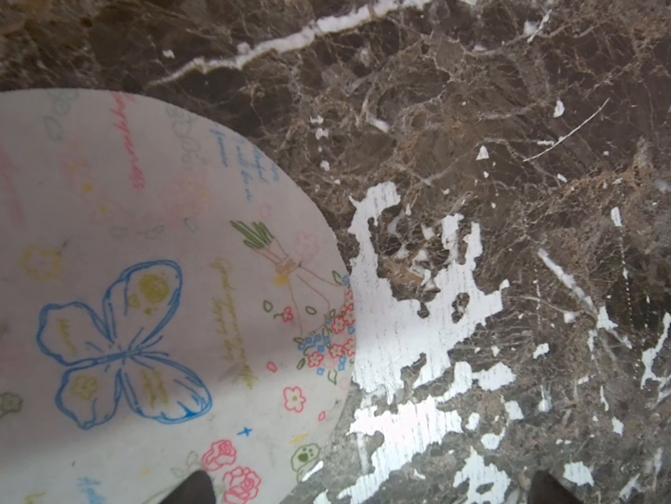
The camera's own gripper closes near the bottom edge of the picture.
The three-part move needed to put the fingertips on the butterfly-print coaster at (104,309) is 0.096 m to the left, 0.029 m up and 0.044 m forward.
